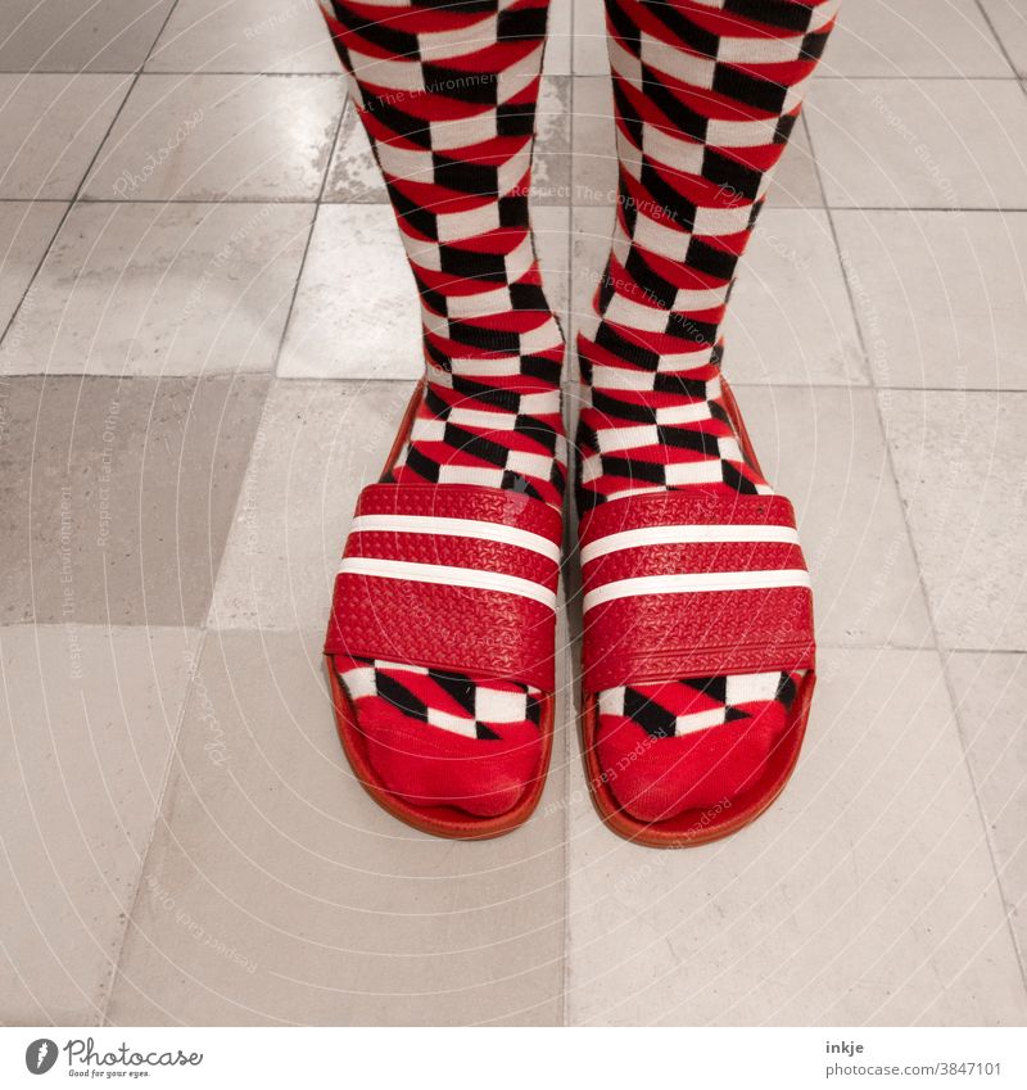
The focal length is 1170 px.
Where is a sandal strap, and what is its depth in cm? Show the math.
Pixel: (451, 582)
Edges: (340, 569), (553, 595)
Apparent size = sqrt((553 - 340)^2 + (595 - 569)^2) = 215 px
Real size ≈ 10.0 cm
Depth = focal length * real size / apparent size = 1170 * 10.0 / 215 = 54.4 cm
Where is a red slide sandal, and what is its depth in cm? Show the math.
Pixel: (695, 627)
Edges: (679, 846), (725, 384)
Apparent size = sqrt((725 - 679)^2 + (846 - 384)^2) = 464 px
Real size ≈ 21.4 cm
Depth = focal length * real size / apparent size = 1170 * 21.4 / 464 = 54.0 cm
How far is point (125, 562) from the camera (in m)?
0.637
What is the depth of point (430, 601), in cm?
54.3
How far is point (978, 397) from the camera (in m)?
0.710
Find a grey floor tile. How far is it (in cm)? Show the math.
Pixel: (325, 878)
Edges: (167, 797), (556, 1002)
Apparent size = sqrt((556 - 167)^2 + (1002 - 797)^2) = 440 px
Real size ≈ 19.6 cm
Depth = focal length * real size / apparent size = 1170 * 19.6 / 440 = 52.1 cm
